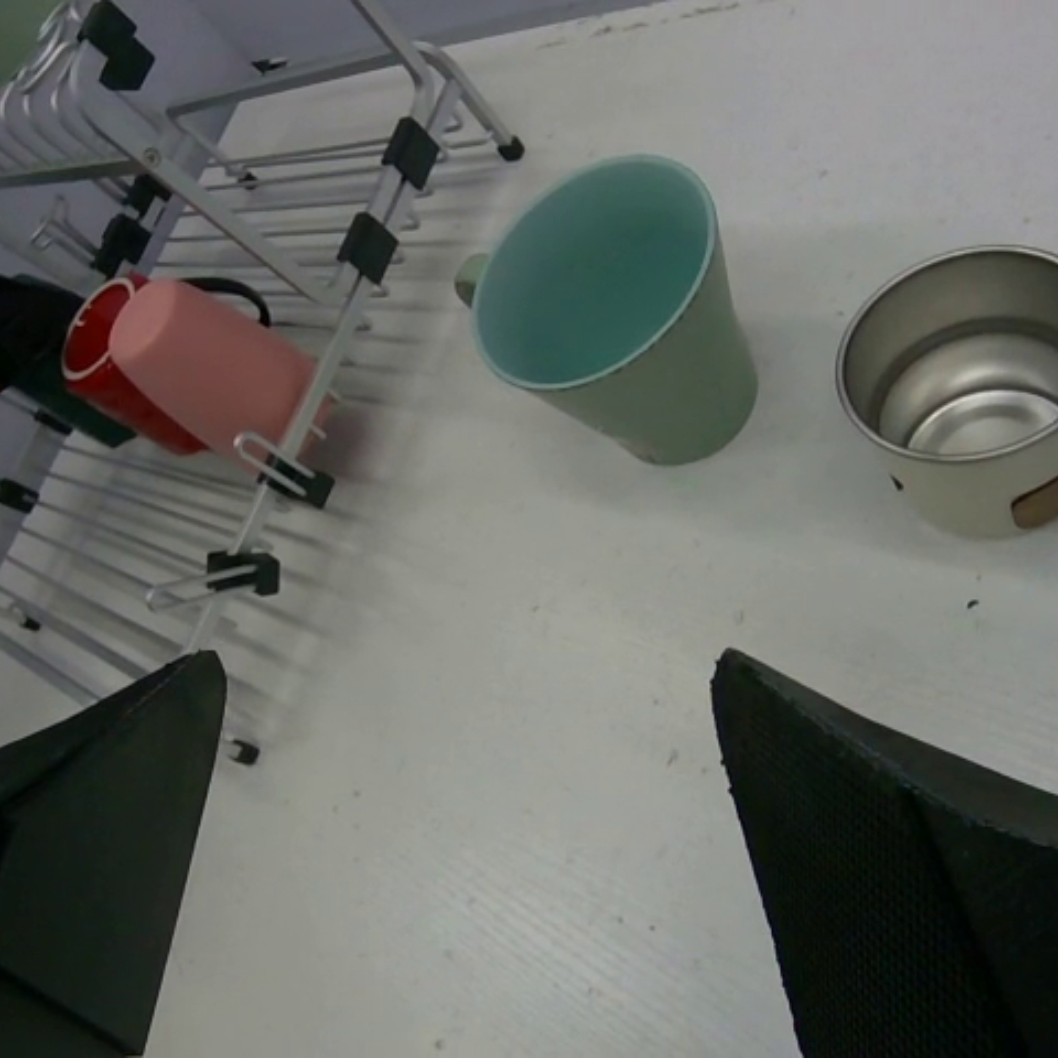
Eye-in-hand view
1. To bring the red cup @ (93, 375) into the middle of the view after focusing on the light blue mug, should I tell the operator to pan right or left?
Left
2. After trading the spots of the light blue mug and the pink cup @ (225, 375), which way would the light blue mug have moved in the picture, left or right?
Left
